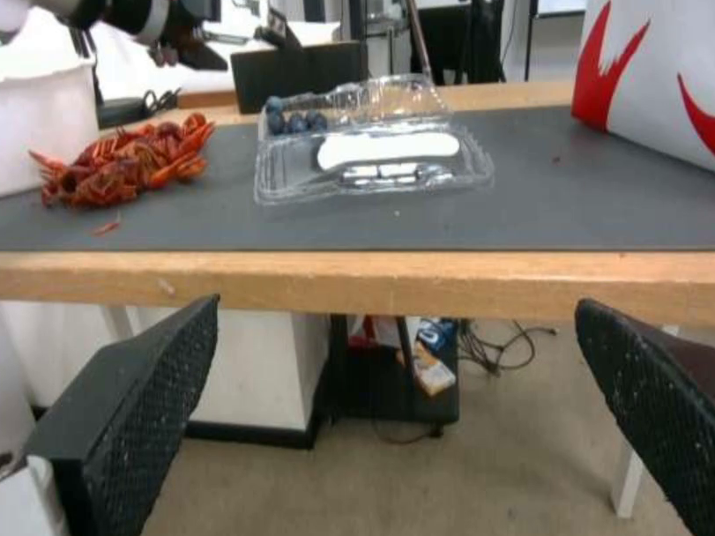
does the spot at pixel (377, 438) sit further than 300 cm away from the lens No.
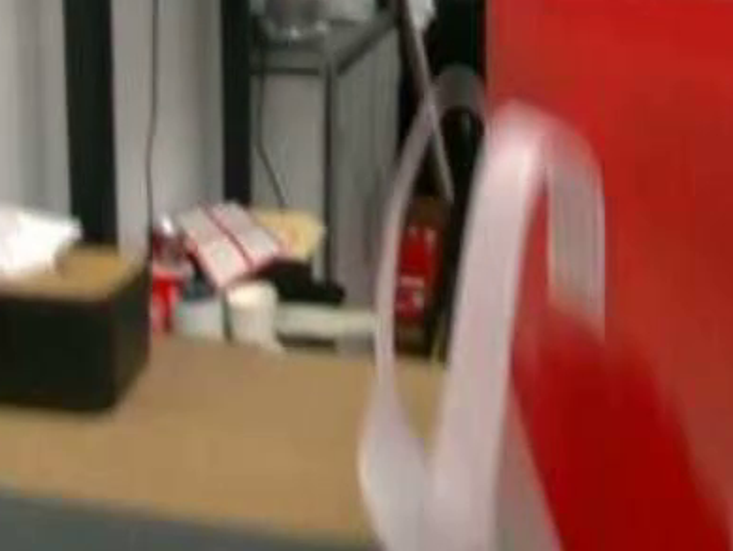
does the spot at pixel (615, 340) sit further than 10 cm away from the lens Yes.
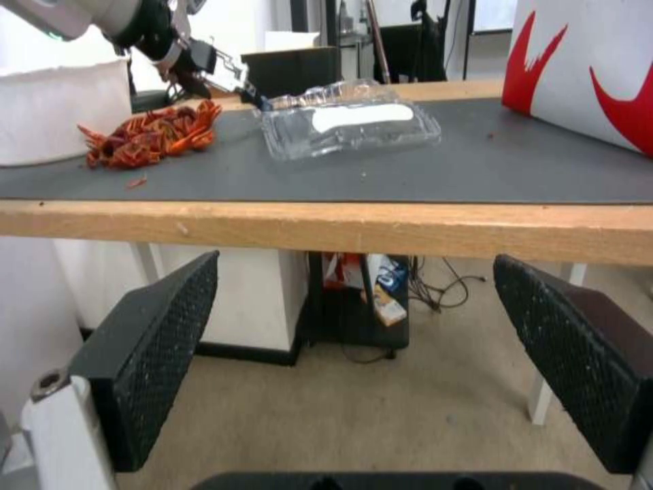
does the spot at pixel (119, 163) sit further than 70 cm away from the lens No.
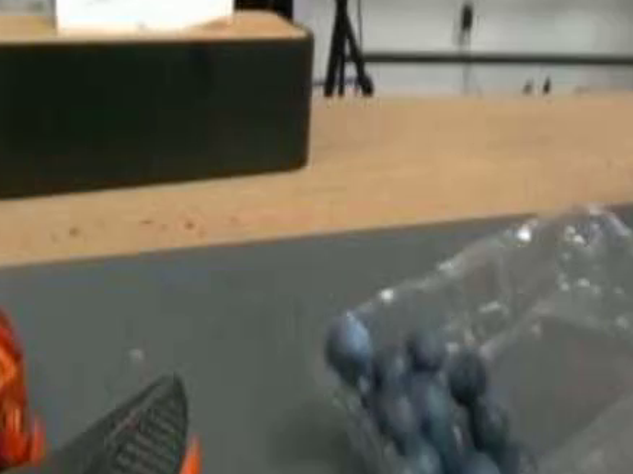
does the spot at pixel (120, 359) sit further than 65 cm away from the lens No.
